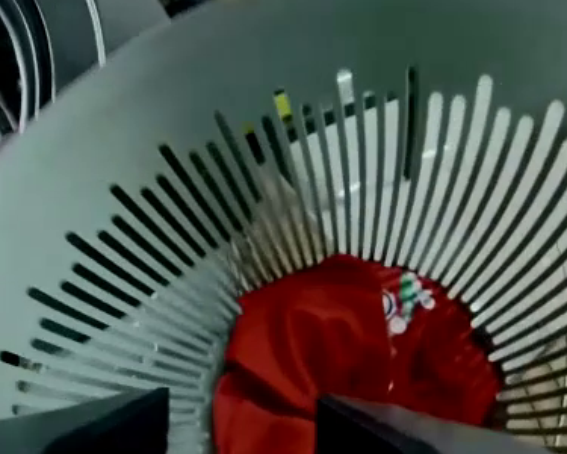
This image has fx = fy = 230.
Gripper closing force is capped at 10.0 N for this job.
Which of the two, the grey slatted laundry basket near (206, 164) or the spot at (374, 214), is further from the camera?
the spot at (374, 214)

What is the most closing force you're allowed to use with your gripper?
My closing force is capped at 10.0 N.

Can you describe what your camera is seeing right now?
I'm looking down into a round, pale grey basket with slotted sides, which has crumpled red fabric with a small white and green design at the bottom, and the dark tips of a gripper show along the lower edge.

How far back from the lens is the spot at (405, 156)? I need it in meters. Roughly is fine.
0.16m

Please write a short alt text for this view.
Red fabric lying at the bottom of a slotted basket, seen from above.

